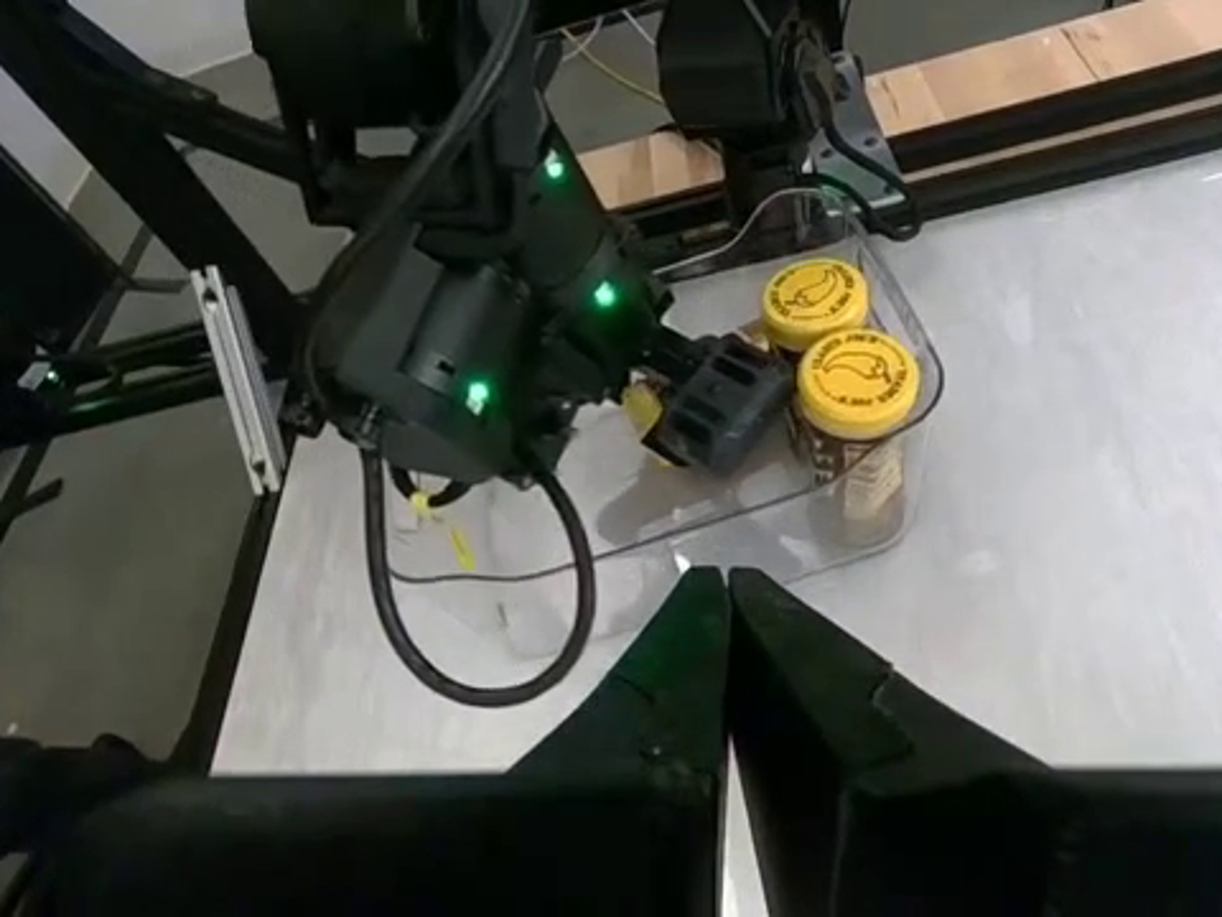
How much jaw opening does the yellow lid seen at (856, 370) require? 4.9 cm
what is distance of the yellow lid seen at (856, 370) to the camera Roughly 34.9 cm.
